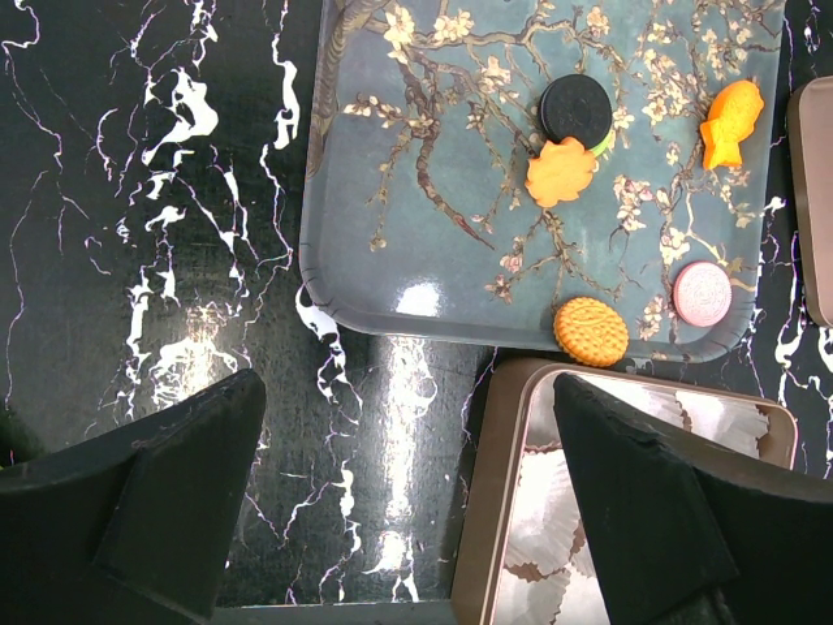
If the gripper must move toward the round orange cookie, should it shift left or right in the camera image?
A: left B: right
Answer: B
Which of the gripper's sides, right or left, faces away from the round orange cookie from the wrist camera's view?
A: left B: right
Answer: A
